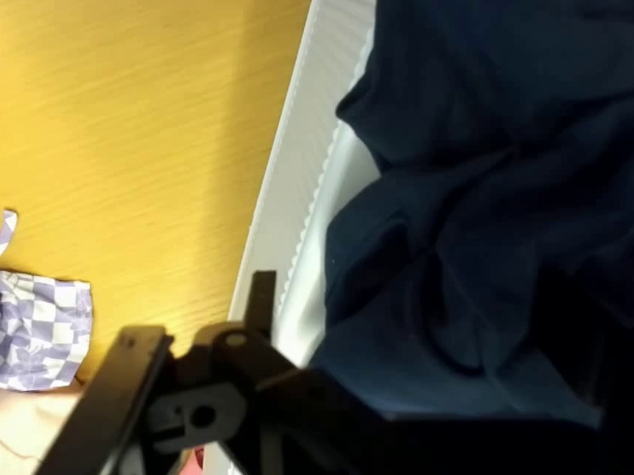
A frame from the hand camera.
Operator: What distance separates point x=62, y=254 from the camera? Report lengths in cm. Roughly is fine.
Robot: 37 cm.
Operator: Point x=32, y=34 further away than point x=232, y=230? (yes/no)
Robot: No.
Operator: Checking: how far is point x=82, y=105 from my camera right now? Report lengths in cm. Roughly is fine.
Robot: 33 cm.
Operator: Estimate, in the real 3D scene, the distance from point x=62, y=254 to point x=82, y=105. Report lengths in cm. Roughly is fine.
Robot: 11 cm.
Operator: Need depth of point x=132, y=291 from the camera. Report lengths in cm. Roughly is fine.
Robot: 39 cm.
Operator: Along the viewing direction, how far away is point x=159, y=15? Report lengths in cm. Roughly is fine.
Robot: 31 cm.
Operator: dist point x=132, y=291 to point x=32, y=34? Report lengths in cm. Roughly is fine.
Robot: 18 cm.
